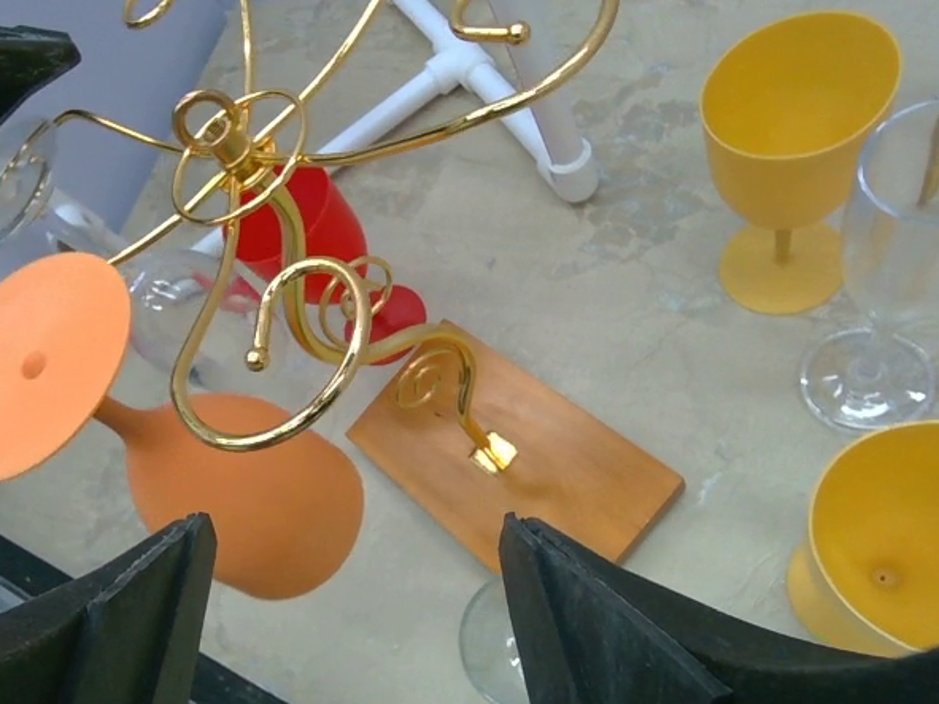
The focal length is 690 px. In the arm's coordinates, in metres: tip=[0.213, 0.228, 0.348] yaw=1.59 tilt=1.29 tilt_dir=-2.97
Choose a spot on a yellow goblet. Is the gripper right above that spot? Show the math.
Yellow goblet: pixel (801, 86)
Where the gripper would land: (620, 643)
Gap right in the picture ≈ 0.152 m
Gap up in the picture ≈ 0.253 m
Picture right, in the arm's axes = (cos(yaw), sin(yaw)) = (cos(1.59), sin(1.59)) = (-0.019, 1.000)
Picture up, in the arm's axes = (-sin(yaw), cos(yaw)) = (-1.000, -0.019)
Move = gap right × picture right + gap up × picture up = 0.152 × (-0.019, 1.000) + 0.253 × (-1.000, -0.019) = (-0.256, 0.147) m
New position = tip + move = (0.213, 0.228) + (-0.256, 0.147) = (-0.043, 0.375) m
Length of the move = √((-0.256)² + 0.147²) = 0.295 m
Lined up (within 0.02 m)? 0.295 ≥ 0.02, so no
